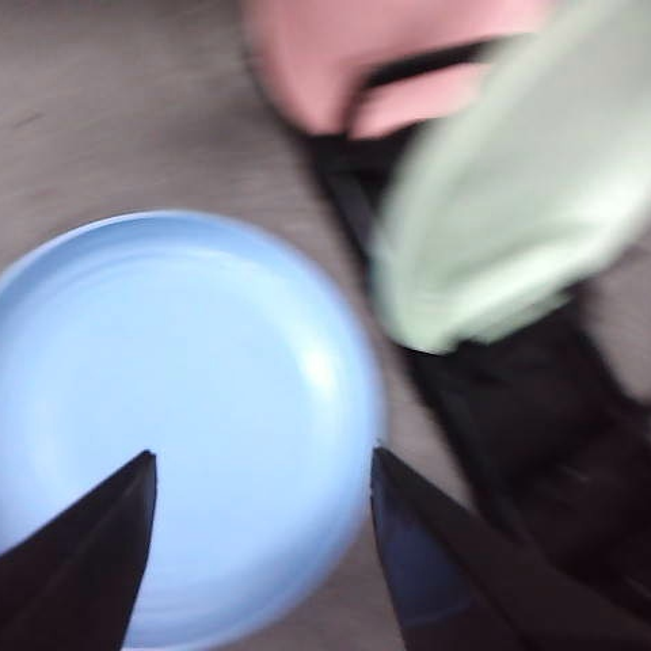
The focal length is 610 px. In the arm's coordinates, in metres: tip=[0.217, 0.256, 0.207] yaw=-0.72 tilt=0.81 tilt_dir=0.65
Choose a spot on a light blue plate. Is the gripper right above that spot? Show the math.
Light blue plate: pixel (181, 335)
Where the gripper would land: (179, 539)
Offset right in the picture ≈ -0.007 m
Offset up in the picture ≈ 0.096 m
Picture right, in the arm's axes = (cos(yaw), sin(yaw)) = (cos(-0.72), sin(-0.72)) = (0.752, -0.659)
Picture up, in the arm's axes = (-sin(yaw), cos(yaw)) = (0.659, 0.752)
Move = offset right · picture right + offset up · picture up = -0.007 · (0.752, -0.659) + 0.096 · (0.659, 0.752) = (0.058, 0.077) m
Goal = tip + move = (0.217, 0.256) + (0.058, 0.077) = (0.275, 0.333) m
Length of the move = √(0.058² + 0.077²) = 0.096 m
Lined up (within 0.02 m)? 0.096 ≥ 0.02, so no
